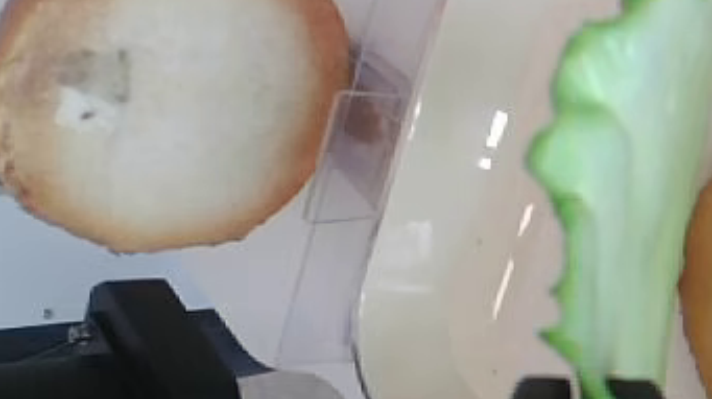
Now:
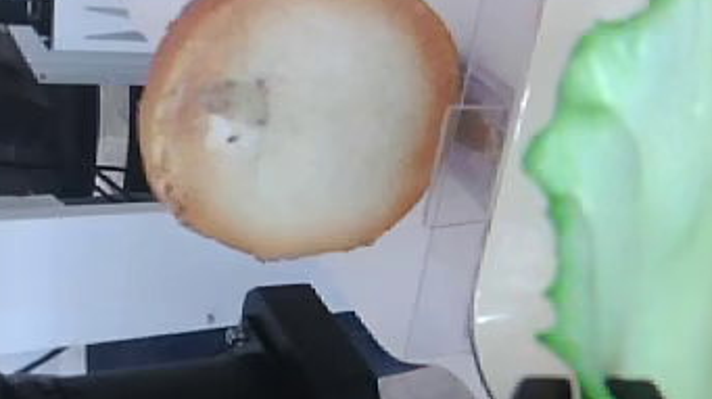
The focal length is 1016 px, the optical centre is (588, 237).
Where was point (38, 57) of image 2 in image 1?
out of view
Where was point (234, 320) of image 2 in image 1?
[78, 317]
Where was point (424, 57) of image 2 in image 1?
[311, 38]
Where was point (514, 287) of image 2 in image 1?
[398, 290]
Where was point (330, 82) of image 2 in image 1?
[204, 58]
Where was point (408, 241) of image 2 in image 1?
[281, 236]
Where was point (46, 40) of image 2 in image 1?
out of view
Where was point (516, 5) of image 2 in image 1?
out of view
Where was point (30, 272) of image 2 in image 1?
out of view
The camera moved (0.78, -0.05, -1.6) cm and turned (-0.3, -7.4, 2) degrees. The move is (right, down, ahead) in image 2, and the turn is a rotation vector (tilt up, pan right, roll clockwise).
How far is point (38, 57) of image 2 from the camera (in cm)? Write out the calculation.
In image 1: out of view, so can't triangulate
Estimated depth ≈ 117.4 cm
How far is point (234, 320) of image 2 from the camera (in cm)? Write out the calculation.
In image 1: (78, 317)
Lens distortion: small
With the camera's turn undone = (78, 317) rotated by (0.3, 7.4, -2) degrees = (236, 322)
Disparity in x = 236 - 234 = 2 px, too small to triangulate
Estimated depth ≈ 103.6 cm
